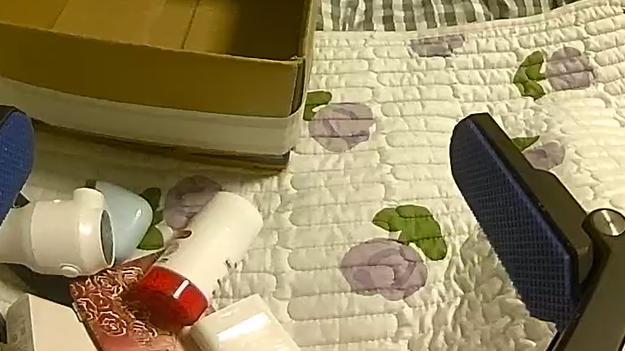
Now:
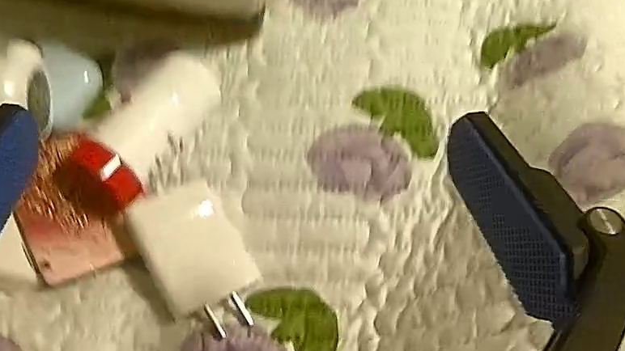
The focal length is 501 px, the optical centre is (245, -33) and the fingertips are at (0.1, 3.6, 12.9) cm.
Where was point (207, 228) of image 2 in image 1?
[264, 331]
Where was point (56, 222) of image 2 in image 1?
[129, 337]
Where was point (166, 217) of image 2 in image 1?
[227, 326]
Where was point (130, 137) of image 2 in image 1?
[193, 264]
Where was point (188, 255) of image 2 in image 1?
out of view
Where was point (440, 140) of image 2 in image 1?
[447, 243]
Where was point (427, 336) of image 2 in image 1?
out of view
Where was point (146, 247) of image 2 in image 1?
out of view
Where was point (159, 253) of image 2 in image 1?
out of view
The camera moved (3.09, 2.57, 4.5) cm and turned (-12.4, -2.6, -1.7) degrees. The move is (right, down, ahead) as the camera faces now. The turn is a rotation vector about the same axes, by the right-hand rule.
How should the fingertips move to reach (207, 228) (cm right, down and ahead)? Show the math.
Same point in image 1: (264, 331)
Lens distortion: too large to triangulate
Depth by eye ≈ 18.8 cm
Right of the camera ≈ -1.6 cm
Down from the camera ≈ 10.9 cm
Offset = (right, down, depth) - fingertips = (-1.6, 10.9, 18.8) - (0.1, 3.6, 12.9) = (-1.7, 7.3, 5.9) cm
Between the fingers? no
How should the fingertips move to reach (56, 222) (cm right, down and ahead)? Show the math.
Same point in image 1: (129, 337)
Lens distortion: noticeable, but triangulation still works here
Without the rotation = (129, 337) rotated by (12.4, 2.6, 1.7) degrees = (157, 185)
Disparity in x = 157 - 56 = 101 px
Pixels from centre = 157 - 245 = -88 px
Depth = (focal length * move right - pixels from centre * move ahead) / disparity = (501 * 3.09 - (-88) * 4.5) / 101 = (1548.09 - (-396)) / 101 = 1944.09 / 101 = 19.2 cm
Right of the camera ≈ -8.5 cm
Down from the camera ≈ 11.4 cm
Offset = (right, down, depth) - fingertips = (-8.5, 11.4, 19.2) - (0.1, 3.6, 12.9) = (-8.6, 7.8, 6.3) cm
Between the fingers? no
